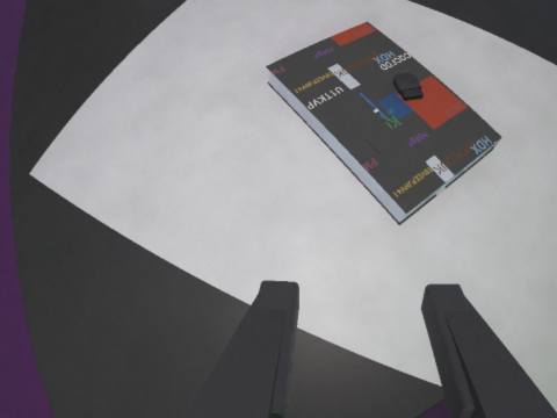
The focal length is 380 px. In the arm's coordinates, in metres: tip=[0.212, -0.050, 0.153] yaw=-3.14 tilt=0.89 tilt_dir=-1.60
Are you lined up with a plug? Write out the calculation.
Plug: at (407, 86)
Where the gripper would land, going straight down: (325, 348)
Error right in the image ≈ 0.068 m
Error up in the image ≈ 0.232 m
Image right, in the arm's axes = (cos(yaw), sin(yaw)) = (cos(-3.14), sin(-3.14)) = (-1.000, -0.002)
Image up, in the arm's axes = (-sin(yaw), cos(yaw)) = (0.002, -1.000)
Move = error right × image right + error up × image up = 0.068 × (-1.000, -0.002) + 0.232 × (0.002, -1.000) = (-0.068, -0.232) m
New position = tip + move = (0.212, -0.050) + (-0.068, -0.232) = (0.144, -0.282) m
Distance to move = √((-0.068)² + (-0.232)²) = 0.242 m
Lined up (within 0.02 m)? 0.242 ≥ 0.02, so no
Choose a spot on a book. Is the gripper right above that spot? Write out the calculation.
Book: at (380, 120)
Where the gripper would land, going straight down: (325, 348)
Error right in the image ≈ 0.041 m
Error up in the image ≈ 0.194 m
Image right, in the arm's axes = (cos(yaw), sin(yaw)) = (cos(-3.14), sin(-3.14)) = (-1.000, -0.002)
Image up, in the arm's axes = (-sin(yaw), cos(yaw)) = (0.002, -1.000)
Move = error right × image right + error up × image up = 0.041 × (-1.000, -0.002) + 0.194 × (0.002, -1.000) = (-0.041, -0.194) m
New position = tip + move = (0.212, -0.050) + (-0.041, -0.194) = (0.171, -0.244) m
Distance to move = √((-0.041)² + (-0.194)²) = 0.198 m
Lined up (within 0.02 m)? 0.198 ≥ 0.02, so no
